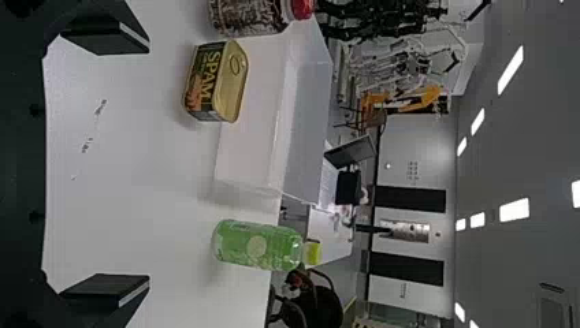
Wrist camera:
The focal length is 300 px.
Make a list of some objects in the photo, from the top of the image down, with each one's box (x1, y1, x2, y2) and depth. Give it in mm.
white box: [215, 18, 332, 204]; 619 mm
spam can: [183, 40, 249, 123]; 345 mm
orange chair: [334, 92, 390, 133]; 4851 mm
computer monitor: [324, 134, 376, 169]; 1433 mm
green plastic bottle: [212, 220, 304, 272]; 402 mm
black office chair: [265, 265, 343, 328]; 1665 mm

